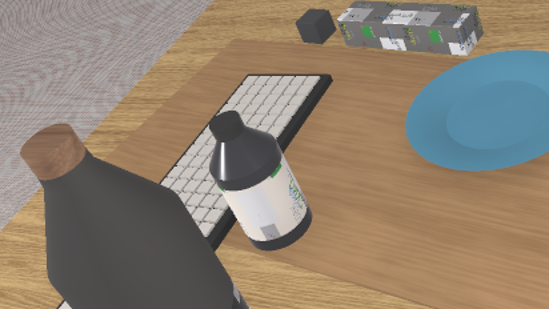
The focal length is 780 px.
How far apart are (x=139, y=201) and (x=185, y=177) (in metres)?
0.44

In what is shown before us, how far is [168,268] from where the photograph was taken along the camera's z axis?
478 mm

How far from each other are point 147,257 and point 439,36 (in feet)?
1.84

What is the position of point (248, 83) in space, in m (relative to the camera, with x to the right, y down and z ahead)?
(-0.032, -0.093, 1.019)

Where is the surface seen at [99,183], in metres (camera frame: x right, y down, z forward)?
(-0.097, 0.015, 0.464)

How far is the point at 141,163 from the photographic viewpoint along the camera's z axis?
100.2 centimetres

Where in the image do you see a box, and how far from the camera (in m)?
(412,27), 0.935 m

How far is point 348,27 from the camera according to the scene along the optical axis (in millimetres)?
1008

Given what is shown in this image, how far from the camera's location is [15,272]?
0.93 metres

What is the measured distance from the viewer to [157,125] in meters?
1.06

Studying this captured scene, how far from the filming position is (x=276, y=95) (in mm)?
970

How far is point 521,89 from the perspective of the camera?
813 millimetres

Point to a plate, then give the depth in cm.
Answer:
(499, 109), 80.3 cm

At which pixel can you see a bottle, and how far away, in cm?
[257, 183], 73.4 cm

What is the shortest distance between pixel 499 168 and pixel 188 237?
0.35 metres

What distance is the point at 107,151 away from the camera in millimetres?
1062
